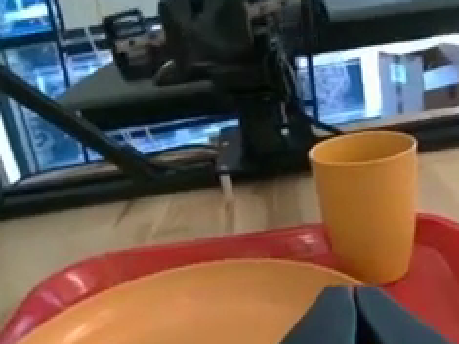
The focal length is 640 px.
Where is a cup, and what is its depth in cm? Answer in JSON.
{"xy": [366, 241], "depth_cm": 48.3}
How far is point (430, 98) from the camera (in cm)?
332.5
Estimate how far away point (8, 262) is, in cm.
62.3
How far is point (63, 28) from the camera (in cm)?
321.8
